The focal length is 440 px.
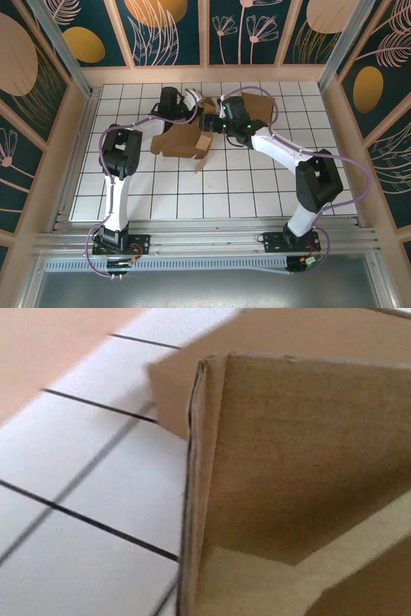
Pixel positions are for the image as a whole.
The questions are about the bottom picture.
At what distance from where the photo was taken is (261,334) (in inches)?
12.49

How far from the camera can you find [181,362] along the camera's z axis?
0.30m

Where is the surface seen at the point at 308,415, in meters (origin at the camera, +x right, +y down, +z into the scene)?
(0.016, -0.007, 0.070)

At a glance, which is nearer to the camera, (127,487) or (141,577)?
(141,577)

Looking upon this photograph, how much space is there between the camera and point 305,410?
0.07m

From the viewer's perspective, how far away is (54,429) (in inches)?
13.17

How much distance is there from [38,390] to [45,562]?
17.9cm

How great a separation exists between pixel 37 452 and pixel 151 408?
93 mm

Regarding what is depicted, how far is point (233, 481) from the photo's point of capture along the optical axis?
81 mm

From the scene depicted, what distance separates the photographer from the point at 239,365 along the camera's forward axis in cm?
6.6

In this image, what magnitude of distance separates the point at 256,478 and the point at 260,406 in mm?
16

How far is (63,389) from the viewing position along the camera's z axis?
37.5cm

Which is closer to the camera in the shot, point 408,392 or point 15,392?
point 408,392

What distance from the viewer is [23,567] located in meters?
0.24

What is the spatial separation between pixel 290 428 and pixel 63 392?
332 millimetres

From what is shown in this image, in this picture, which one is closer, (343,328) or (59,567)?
(59,567)

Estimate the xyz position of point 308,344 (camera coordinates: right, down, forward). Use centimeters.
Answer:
(6.7, -7.6, 30.2)
